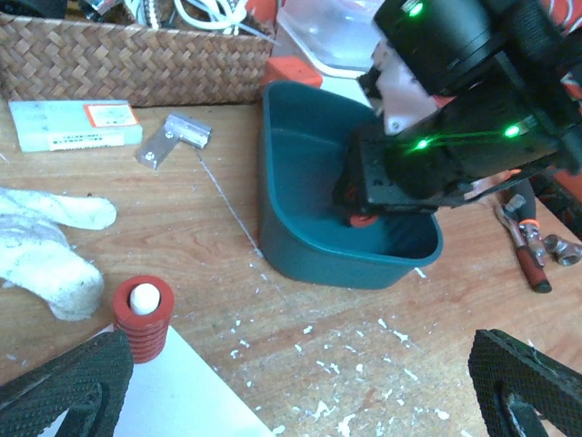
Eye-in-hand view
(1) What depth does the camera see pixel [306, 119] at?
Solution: The camera is 44 cm from pixel [306, 119].
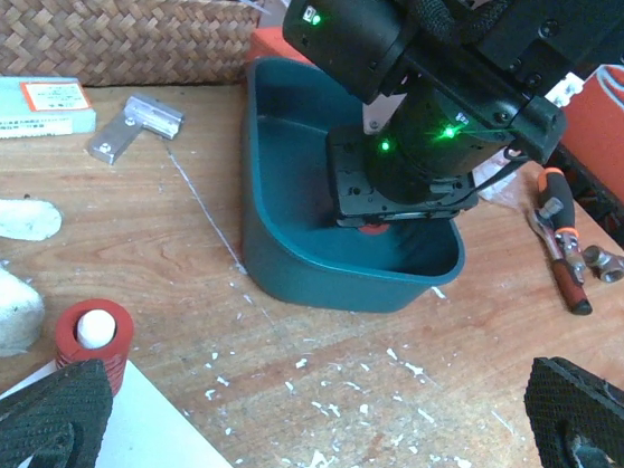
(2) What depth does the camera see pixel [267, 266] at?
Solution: The camera is 28 cm from pixel [267, 266].
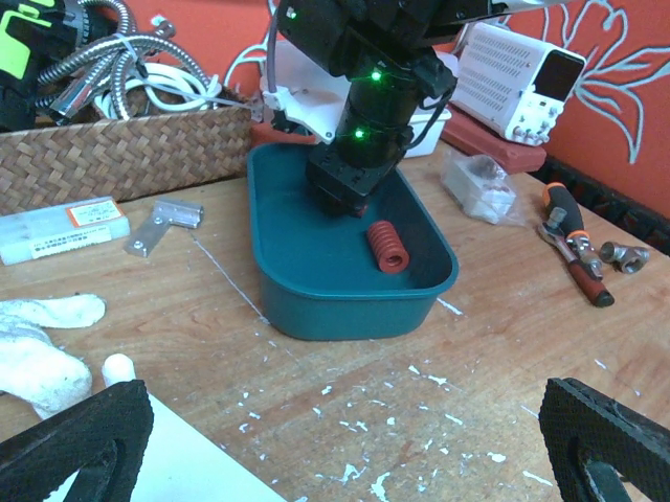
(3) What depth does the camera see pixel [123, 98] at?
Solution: The camera is 39 cm from pixel [123, 98].
